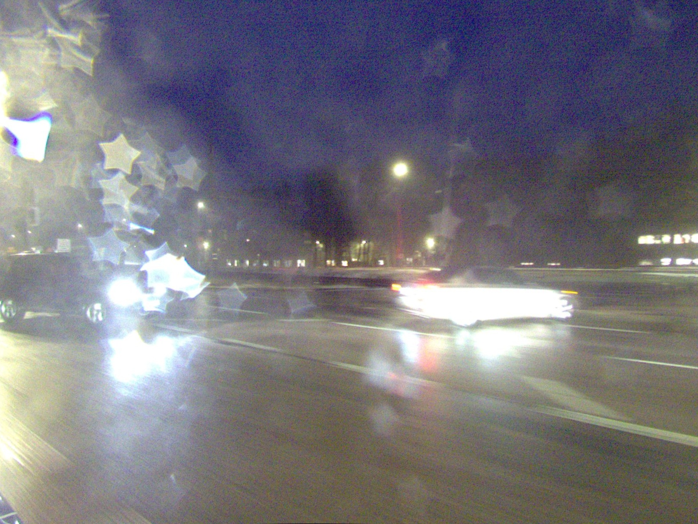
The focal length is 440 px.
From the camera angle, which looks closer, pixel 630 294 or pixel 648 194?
pixel 630 294

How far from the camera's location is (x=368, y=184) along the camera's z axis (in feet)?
199

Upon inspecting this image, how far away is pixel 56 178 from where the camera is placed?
42.1 metres

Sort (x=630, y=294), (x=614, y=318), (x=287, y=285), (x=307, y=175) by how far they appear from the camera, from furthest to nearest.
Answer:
(x=307, y=175)
(x=287, y=285)
(x=630, y=294)
(x=614, y=318)

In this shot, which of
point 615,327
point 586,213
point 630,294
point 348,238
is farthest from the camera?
point 348,238

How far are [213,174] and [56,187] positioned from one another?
24.0m

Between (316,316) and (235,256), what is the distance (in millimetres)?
65158

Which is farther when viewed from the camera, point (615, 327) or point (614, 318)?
point (614, 318)

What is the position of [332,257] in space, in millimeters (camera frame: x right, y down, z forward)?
(-2451, -629, 62785)

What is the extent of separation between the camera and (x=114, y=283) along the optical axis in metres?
10.1

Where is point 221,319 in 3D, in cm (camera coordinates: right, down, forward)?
(-342, 150, 1143)

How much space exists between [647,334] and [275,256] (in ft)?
206

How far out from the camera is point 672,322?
1073 centimetres

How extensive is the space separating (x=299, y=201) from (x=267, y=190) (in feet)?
21.6

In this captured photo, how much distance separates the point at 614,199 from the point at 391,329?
47743 millimetres

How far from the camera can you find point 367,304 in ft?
52.2

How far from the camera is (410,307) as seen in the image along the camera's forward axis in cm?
992

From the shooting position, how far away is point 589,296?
18.2m

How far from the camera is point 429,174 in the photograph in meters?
60.9

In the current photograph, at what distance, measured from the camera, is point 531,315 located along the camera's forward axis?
36.0ft

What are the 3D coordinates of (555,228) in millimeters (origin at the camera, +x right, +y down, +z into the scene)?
(22215, -3586, 49020)

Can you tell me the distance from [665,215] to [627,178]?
527cm

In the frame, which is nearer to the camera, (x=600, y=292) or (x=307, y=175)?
(x=600, y=292)
